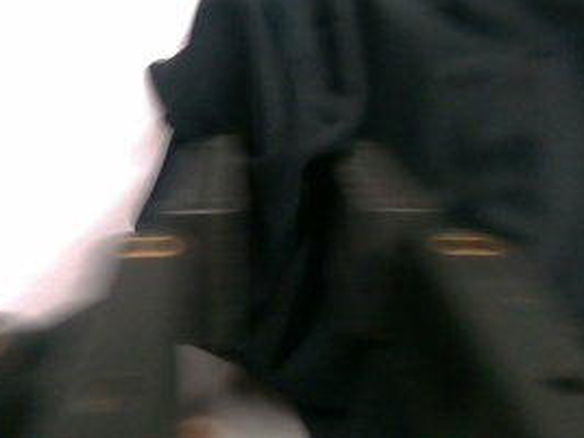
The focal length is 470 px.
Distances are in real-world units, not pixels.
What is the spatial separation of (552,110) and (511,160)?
31mm

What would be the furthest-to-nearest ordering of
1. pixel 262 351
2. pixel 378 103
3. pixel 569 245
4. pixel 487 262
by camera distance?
pixel 569 245, pixel 378 103, pixel 262 351, pixel 487 262

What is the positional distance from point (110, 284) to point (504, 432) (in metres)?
0.051

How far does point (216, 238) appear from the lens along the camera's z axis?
0.083 metres

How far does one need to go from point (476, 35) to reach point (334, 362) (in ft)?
0.464

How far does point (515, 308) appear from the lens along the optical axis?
0.064 m

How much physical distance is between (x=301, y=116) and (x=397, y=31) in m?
0.057

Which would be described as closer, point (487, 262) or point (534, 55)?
point (487, 262)

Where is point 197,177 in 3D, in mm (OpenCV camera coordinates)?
(-18, -8, 90)

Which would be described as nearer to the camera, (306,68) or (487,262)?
(487,262)

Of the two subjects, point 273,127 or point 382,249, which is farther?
point 273,127

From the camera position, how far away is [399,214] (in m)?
0.083

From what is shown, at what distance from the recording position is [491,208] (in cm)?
16.5

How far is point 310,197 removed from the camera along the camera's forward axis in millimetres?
104

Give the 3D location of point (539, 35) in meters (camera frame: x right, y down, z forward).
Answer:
(0.100, -0.074, 0.197)

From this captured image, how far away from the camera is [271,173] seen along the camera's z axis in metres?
0.106

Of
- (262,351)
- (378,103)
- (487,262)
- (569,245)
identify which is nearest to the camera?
(487,262)

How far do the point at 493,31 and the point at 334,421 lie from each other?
0.517ft

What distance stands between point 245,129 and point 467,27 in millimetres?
116

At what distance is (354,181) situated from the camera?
0.092m

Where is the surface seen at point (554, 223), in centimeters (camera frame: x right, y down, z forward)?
(9.0, 0.1, 17.0)

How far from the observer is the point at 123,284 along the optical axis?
6.5 cm

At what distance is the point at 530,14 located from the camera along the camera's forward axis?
0.199 m
